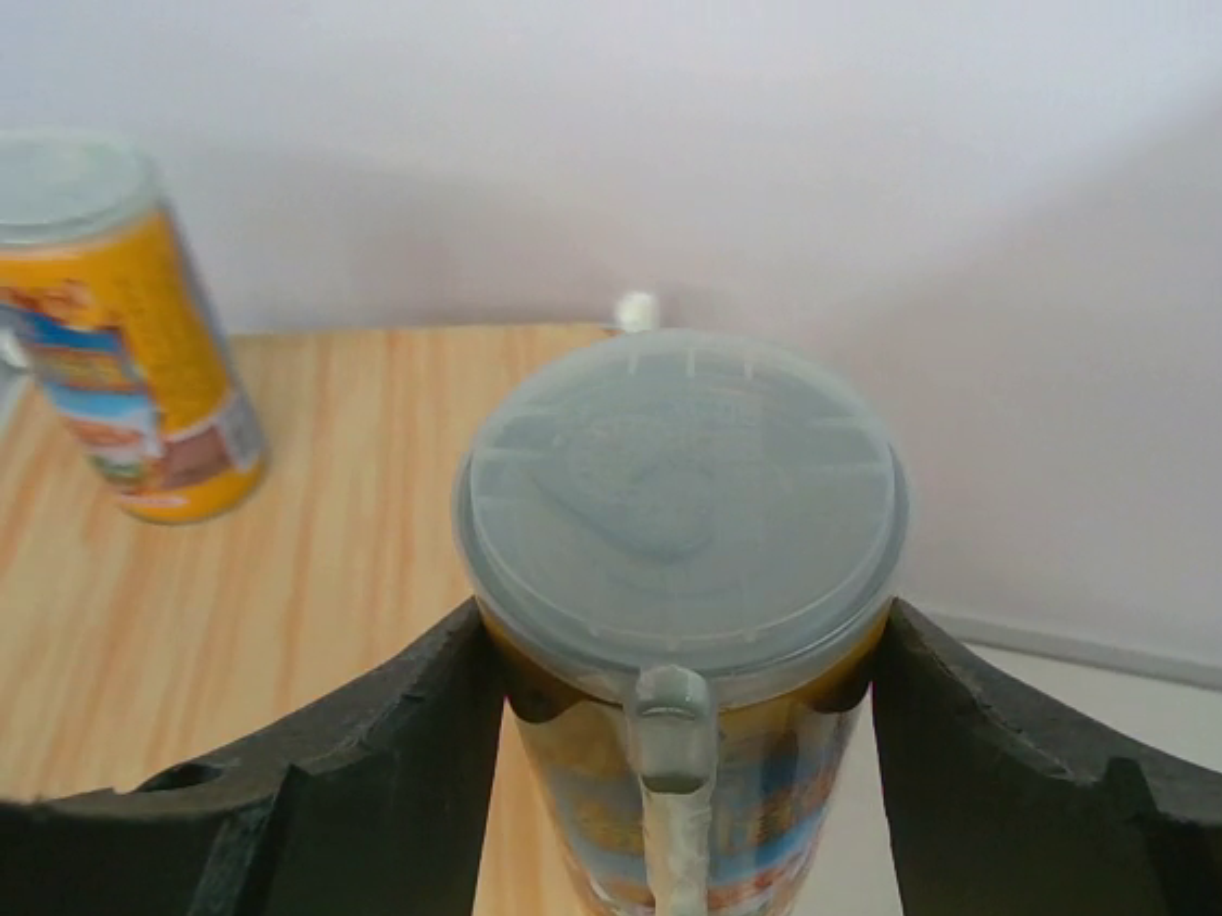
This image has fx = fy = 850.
The physical width of the pale lid near (682, 498) comes out to 6 cm.
The photo places the can near (103, 304) at a depth of 28 cm.
